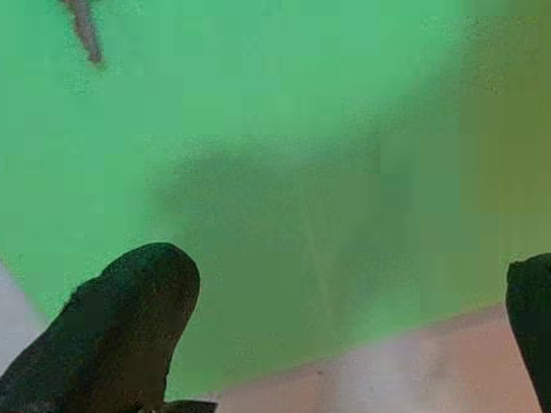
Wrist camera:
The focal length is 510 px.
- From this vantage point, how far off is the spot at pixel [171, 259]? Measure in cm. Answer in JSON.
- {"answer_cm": 9.4}
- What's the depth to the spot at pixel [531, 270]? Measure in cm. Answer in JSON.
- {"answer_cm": 8.8}
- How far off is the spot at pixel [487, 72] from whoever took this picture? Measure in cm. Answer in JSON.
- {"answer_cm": 24.3}
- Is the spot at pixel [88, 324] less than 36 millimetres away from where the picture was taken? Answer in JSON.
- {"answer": false}
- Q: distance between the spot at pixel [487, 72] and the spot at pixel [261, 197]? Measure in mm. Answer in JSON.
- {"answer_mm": 127}
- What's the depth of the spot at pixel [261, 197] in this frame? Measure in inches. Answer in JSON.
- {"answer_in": 10.1}
